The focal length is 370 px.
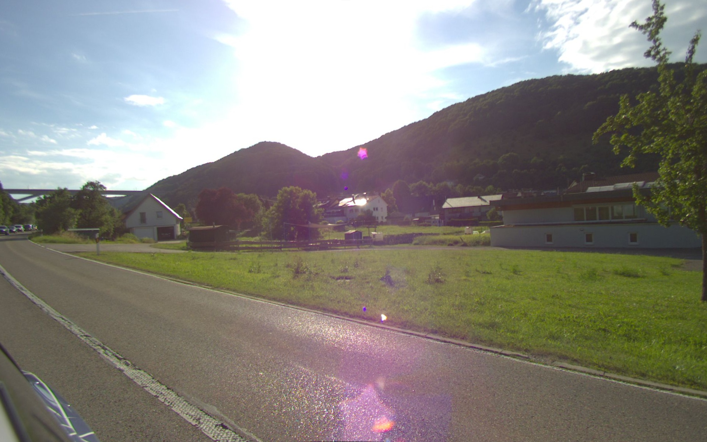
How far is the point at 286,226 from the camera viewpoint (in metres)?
56.4

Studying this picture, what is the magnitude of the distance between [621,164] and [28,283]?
49.8 ft

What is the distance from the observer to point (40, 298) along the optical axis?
24.6ft

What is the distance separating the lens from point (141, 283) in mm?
9465

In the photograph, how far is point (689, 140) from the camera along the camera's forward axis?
8.96 metres

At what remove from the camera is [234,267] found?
56.2 ft

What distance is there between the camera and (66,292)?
8230 mm

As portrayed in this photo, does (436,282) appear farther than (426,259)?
No

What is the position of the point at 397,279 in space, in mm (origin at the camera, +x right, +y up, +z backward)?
(1497, -1755, -11035)

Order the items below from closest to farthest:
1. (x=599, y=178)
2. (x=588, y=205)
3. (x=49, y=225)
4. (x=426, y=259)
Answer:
(x=426, y=259) → (x=588, y=205) → (x=49, y=225) → (x=599, y=178)

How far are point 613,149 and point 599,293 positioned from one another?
359cm

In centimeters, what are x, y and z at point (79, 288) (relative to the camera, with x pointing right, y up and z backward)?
(-642, -159, -879)

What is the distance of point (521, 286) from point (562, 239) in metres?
26.9

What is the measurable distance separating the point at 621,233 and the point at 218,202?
64233 millimetres

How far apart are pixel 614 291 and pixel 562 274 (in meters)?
5.35

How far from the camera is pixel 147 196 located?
222 ft

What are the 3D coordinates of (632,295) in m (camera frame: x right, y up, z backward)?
(6.99, -1.82, -9.05)

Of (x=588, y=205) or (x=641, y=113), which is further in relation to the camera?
(x=588, y=205)

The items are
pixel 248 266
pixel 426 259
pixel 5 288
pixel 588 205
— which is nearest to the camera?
pixel 5 288

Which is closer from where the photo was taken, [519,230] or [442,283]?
[442,283]

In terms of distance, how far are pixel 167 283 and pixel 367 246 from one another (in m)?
32.6

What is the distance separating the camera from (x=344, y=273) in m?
12.5

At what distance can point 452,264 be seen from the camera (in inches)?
715
